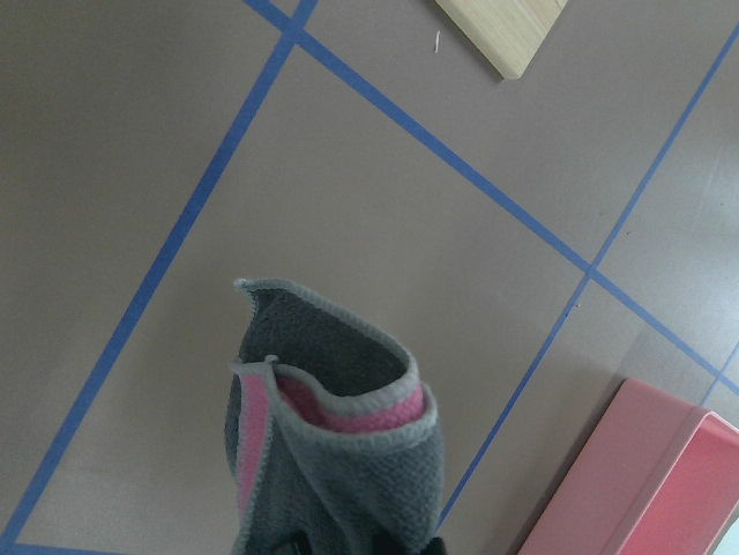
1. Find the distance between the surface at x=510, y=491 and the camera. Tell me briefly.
Estimated at 63.3 centimetres.
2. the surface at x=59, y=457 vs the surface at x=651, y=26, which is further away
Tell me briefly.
The surface at x=651, y=26 is deeper.
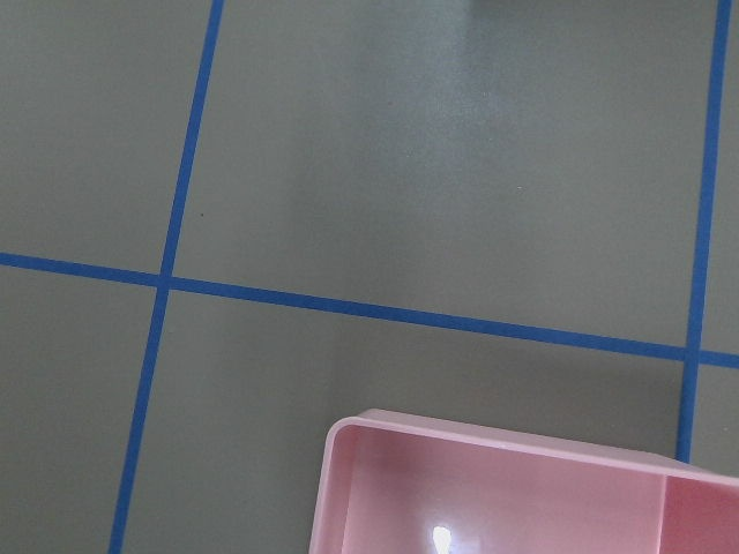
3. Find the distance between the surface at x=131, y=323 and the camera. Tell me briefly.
Estimated at 42.5 centimetres.
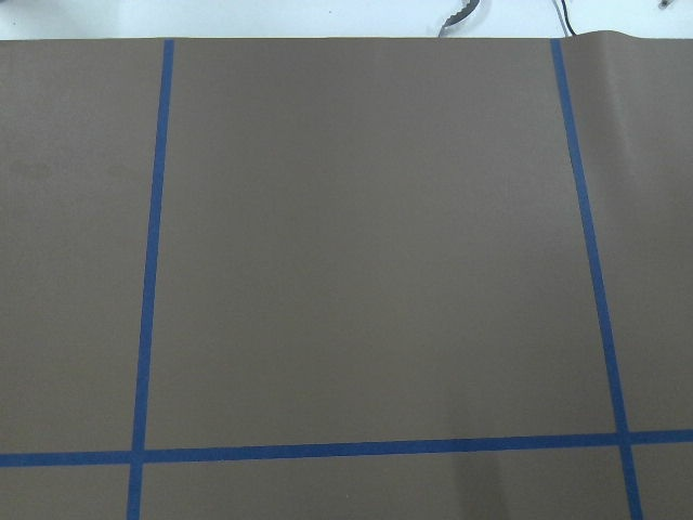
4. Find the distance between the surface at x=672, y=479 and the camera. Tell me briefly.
Estimated at 41.1 centimetres.
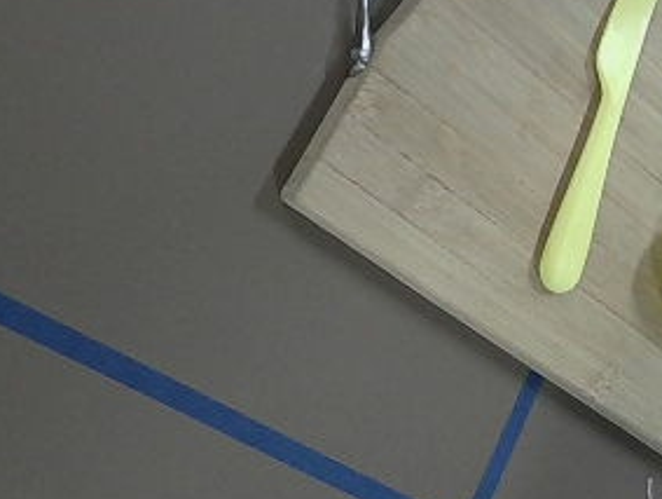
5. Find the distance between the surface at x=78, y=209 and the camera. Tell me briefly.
Estimated at 41.5 centimetres.
